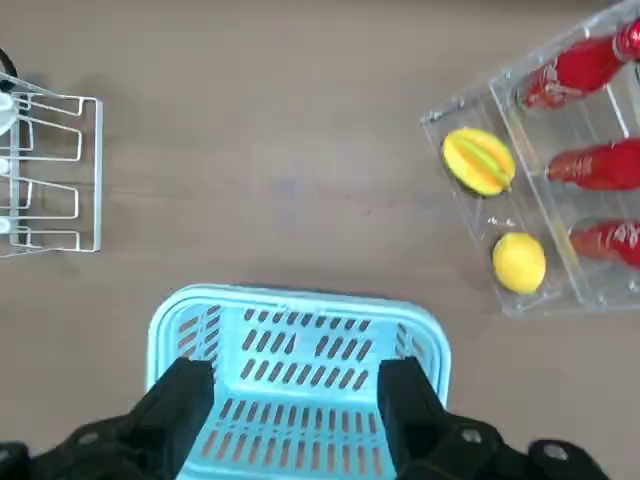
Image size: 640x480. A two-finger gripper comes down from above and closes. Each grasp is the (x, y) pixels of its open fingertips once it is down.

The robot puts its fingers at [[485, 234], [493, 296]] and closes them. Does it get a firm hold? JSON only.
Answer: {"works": false, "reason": "slips"}

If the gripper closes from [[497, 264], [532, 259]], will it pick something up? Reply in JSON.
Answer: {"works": false, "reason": "too_narrow"}

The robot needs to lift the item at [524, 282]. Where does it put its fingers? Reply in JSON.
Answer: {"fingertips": [[483, 267], [547, 256]]}

